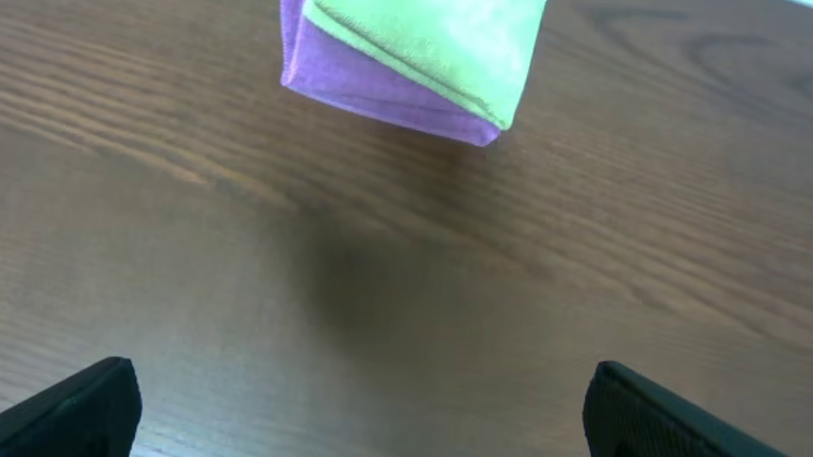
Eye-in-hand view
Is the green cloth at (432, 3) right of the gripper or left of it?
The green cloth at (432, 3)? right.
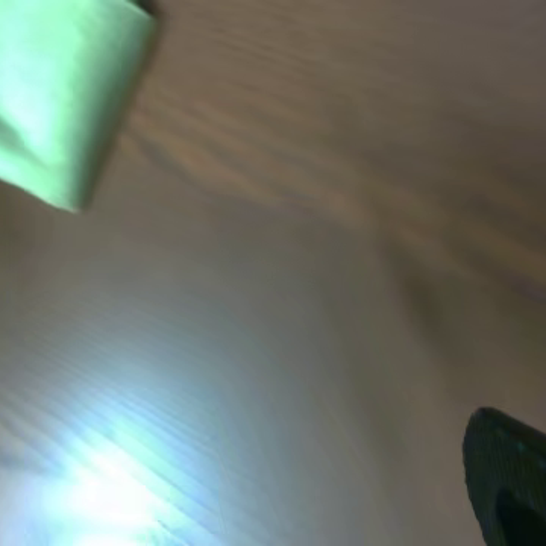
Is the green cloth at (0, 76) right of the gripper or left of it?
The green cloth at (0, 76)? left.
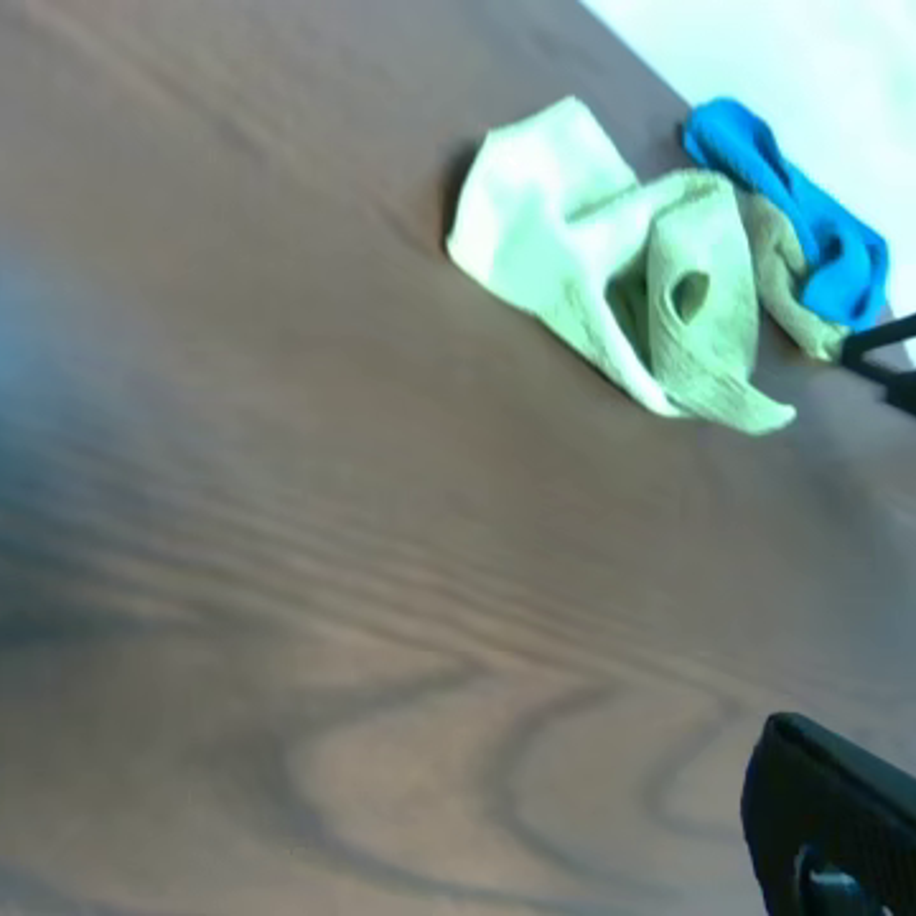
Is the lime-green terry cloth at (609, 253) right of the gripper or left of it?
The lime-green terry cloth at (609, 253)? right.
